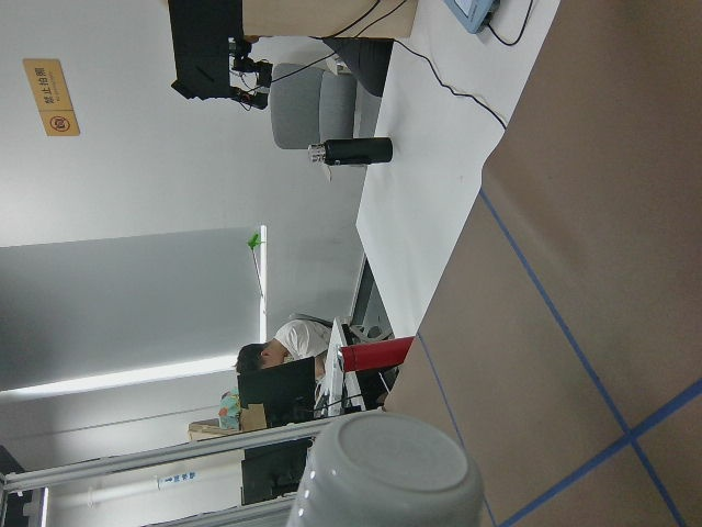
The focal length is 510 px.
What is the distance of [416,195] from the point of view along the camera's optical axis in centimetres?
127.5

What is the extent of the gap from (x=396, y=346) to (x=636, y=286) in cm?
79.8

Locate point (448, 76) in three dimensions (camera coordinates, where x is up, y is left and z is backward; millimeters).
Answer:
(388, -200, -1061)

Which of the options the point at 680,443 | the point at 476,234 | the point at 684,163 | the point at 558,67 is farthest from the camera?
the point at 476,234

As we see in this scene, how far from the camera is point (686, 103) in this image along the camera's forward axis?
0.443 meters

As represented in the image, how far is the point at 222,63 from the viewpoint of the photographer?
1.156 meters

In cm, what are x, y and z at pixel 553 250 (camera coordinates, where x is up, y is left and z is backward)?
(1.4, -25.1, -63.4)

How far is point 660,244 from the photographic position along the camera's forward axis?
483mm

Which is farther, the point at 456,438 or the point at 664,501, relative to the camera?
the point at 456,438

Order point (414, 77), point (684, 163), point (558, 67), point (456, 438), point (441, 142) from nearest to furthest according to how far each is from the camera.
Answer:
1. point (684, 163)
2. point (558, 67)
3. point (456, 438)
4. point (441, 142)
5. point (414, 77)

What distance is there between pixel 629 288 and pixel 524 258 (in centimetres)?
17.9

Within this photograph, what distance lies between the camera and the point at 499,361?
0.785m

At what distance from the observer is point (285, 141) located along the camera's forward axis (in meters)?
2.609

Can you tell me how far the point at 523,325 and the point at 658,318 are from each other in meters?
0.230

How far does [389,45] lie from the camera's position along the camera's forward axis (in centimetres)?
139.8

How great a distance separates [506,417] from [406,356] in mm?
495

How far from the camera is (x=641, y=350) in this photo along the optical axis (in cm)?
51.9

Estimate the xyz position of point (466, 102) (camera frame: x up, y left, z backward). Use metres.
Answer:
(0.313, -0.225, -0.999)

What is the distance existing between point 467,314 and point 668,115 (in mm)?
472

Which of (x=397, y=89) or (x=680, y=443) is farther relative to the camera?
(x=397, y=89)

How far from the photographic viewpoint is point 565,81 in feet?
1.910

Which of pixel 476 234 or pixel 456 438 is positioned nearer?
pixel 476 234

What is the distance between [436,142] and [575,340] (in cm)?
64.7
